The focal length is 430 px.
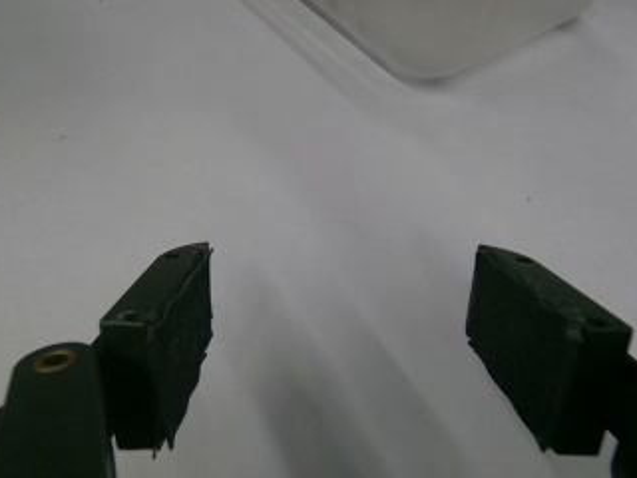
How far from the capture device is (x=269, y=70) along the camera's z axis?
0.206 m

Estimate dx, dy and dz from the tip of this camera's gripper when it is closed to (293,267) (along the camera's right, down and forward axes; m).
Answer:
(-0.012, 0.003, 0.036)

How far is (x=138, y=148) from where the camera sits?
175 millimetres

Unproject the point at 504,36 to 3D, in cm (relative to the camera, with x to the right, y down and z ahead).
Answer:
(9.1, -10.0, 21.7)

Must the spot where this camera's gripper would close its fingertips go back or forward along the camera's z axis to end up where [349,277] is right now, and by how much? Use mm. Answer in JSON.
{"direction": "forward", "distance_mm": 35}

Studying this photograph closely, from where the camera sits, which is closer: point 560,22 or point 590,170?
point 590,170

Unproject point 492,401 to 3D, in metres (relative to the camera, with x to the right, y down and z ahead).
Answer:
(0.050, 0.047, 0.127)

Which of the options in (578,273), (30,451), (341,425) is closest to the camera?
(30,451)

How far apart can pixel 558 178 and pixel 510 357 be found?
0.123 meters

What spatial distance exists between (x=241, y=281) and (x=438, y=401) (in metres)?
0.071

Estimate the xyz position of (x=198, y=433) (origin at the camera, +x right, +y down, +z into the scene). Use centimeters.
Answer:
(-3.4, 5.4, 11.9)

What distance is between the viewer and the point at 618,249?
15.9 centimetres

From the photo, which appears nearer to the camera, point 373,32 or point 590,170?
point 590,170

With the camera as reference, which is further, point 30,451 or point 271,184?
point 271,184

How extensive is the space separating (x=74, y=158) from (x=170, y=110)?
0.045 m

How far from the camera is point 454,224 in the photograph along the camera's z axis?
0.162 meters

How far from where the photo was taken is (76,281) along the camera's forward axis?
0.465 ft

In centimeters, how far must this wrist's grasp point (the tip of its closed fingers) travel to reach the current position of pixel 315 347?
3.4

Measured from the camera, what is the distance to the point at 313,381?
12.8cm

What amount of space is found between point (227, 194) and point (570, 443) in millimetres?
130

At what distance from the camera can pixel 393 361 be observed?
13.2 centimetres

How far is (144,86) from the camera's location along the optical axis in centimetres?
19.6

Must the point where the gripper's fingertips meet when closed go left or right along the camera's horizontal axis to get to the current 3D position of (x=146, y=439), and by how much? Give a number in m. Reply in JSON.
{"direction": "left", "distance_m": 0.031}

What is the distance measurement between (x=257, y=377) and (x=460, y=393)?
2.35 inches

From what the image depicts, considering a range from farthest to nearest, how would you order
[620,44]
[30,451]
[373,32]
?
[620,44] > [373,32] > [30,451]

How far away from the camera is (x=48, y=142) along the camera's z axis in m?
0.176

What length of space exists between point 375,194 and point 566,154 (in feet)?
0.280
